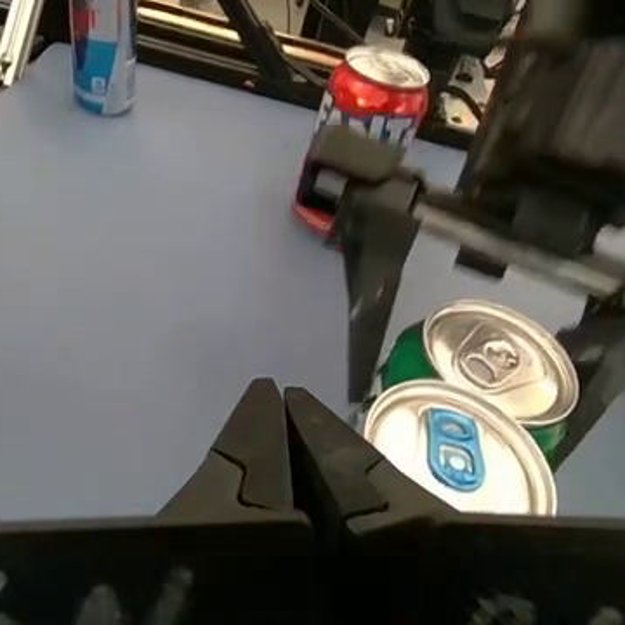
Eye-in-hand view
1. Which side should I shove the blue can at (459, 455) from, left or right, so it slides out of the frame across the more distant side edge?
right
2. Would moving the gripper left in the camera's view bring it closer to the blue can at (459, 455)?
no
